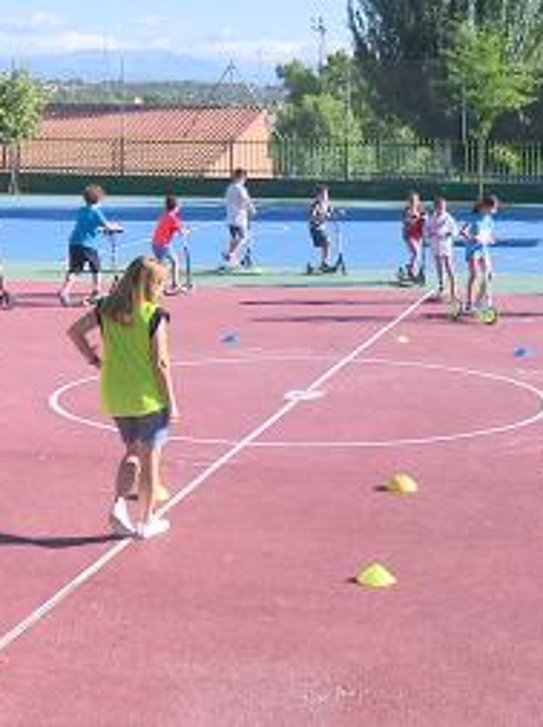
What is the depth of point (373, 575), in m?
7.980
